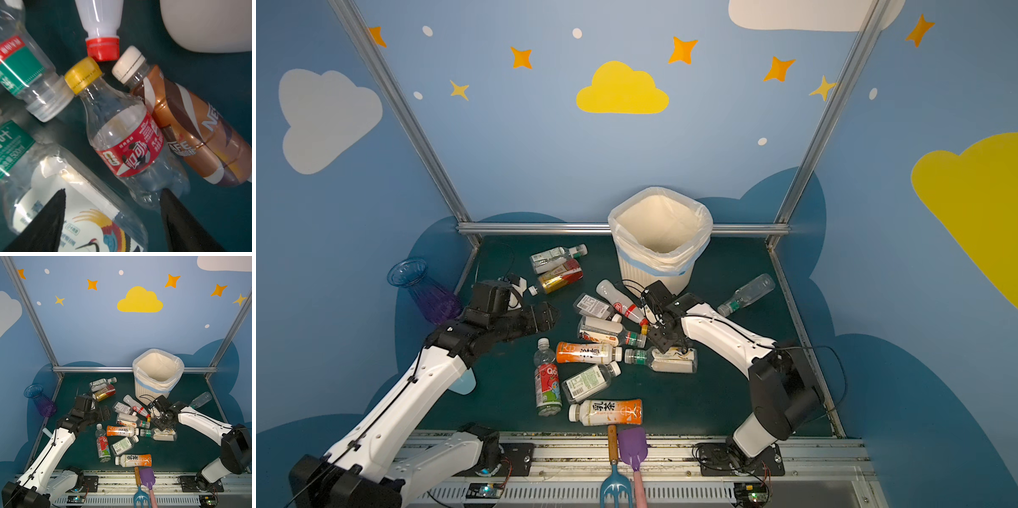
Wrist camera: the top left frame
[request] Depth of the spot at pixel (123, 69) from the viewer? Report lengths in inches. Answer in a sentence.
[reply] The depth of the spot at pixel (123, 69) is 5.0 inches.
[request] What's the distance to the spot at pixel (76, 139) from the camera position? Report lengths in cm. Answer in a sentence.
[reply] The spot at pixel (76, 139) sits 15.6 centimetres from the camera.
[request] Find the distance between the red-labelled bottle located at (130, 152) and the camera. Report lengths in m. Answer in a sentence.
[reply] The red-labelled bottle located at (130, 152) sits 0.114 metres from the camera.
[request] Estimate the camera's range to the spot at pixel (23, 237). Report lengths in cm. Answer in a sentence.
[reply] Seen from the camera, the spot at pixel (23, 237) lies at a depth of 5.7 centimetres.
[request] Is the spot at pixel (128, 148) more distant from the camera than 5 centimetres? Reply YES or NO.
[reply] YES
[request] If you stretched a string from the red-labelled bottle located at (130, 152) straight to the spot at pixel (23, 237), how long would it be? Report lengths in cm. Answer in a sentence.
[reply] The spot at pixel (23, 237) lies at a distance from the red-labelled bottle located at (130, 152) of about 7.7 centimetres.
